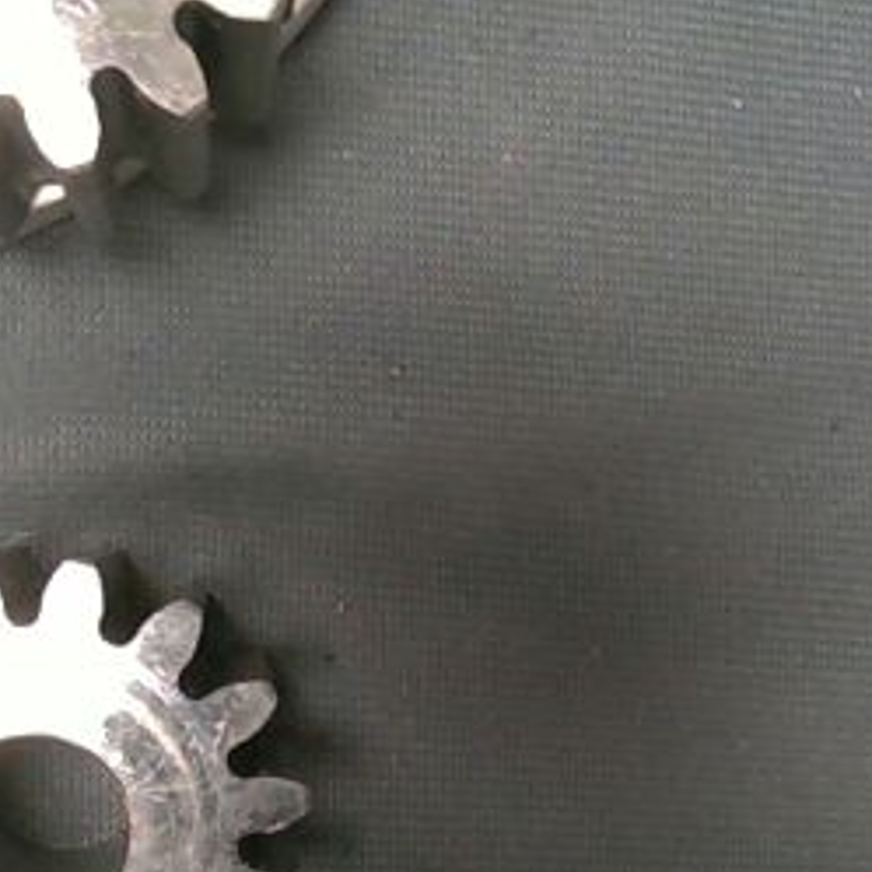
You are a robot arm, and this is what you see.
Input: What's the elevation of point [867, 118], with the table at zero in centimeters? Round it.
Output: 0 centimeters
